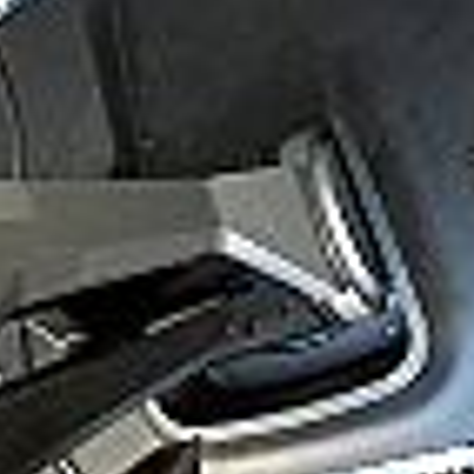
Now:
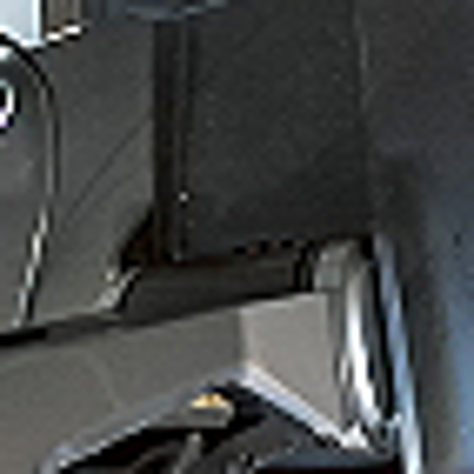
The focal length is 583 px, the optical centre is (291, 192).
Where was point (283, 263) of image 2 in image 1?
[249, 162]
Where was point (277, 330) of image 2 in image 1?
[249, 200]
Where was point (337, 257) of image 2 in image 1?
[299, 144]
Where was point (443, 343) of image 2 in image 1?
[421, 209]
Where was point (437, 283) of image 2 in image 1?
[402, 155]
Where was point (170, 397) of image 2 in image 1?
[146, 245]
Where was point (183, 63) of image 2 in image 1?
[117, 21]
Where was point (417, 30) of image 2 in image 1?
out of view
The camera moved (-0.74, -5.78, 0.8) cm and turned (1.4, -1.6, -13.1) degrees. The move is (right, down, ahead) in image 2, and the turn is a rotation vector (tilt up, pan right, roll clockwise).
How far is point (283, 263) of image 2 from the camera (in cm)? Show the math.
In image 1: (249, 162)
Lens distortion: small
Corrected for the turn = (249, 162) rotated by (-1.4, 1.6, 13.1) degrees = (271, 169)
Disparity in y = 169 - 263 = -94 px
Pixels from centre = 169 - 192 = -23 px
Depth = (focal length * move down - pixels from centre * move ahead) / disparity = (583 * (-5.78) - (-23) * 0.8) / (-94) = (-3369.74 - (-18.4)) / (-94) = -3351.34 / (-94) = 35.7 cm
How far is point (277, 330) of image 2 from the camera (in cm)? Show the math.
In image 1: (249, 200)
Lens distortion: small
Corrected for the turn = (249, 200) rotated by (-1.4, 1.6, 13.1) degrees = (263, 206)
Disparity in y = 206 - 330 = -124 px
Pixels from centre = 206 - 192 = 14 px
Depth = (focal length * move down - pixels from centre * move ahead) / disparity = (583 * (-5.78) - 14 * 0.8) / (-124) = (-3369.74 - 11.2) / (-124) = -3380.94 / (-124) = 27.3 cm
